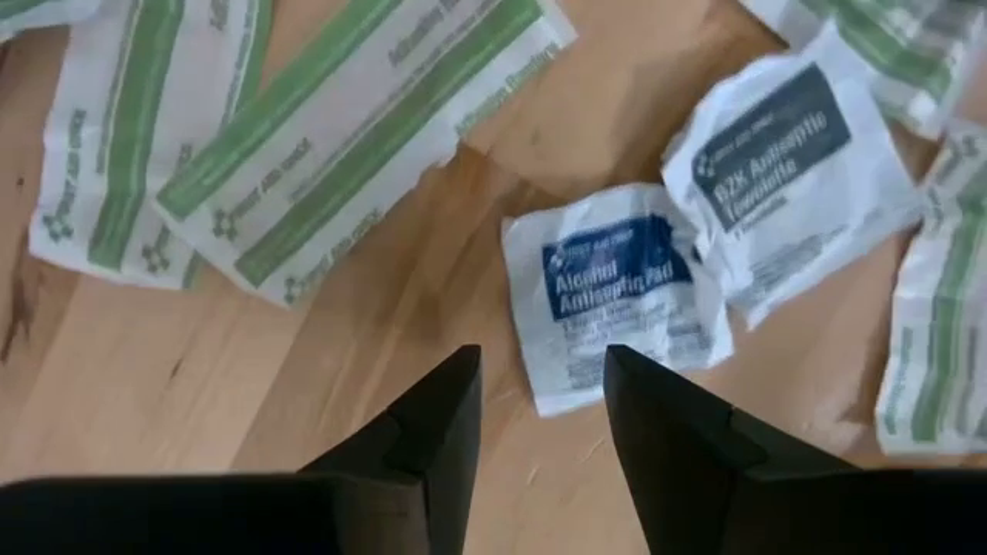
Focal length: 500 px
Prompt: Suppose the picture were reflected as in a mirror. Where would the gripper sit relative to the dark-labelled packet located at 787,154, left or right?
Response: Right.

Prompt: A scan reads the image's pixels row by row starting from the top. Which does it reach first, the dark-labelled packet located at 787,154 or the blue label located at 613,293?
Response: The dark-labelled packet.

Prompt: If I poke the left side of the blue label located at 613,293, as seen in the image, does it move closer to the dark-labelled packet located at 787,154?
Response: Yes.

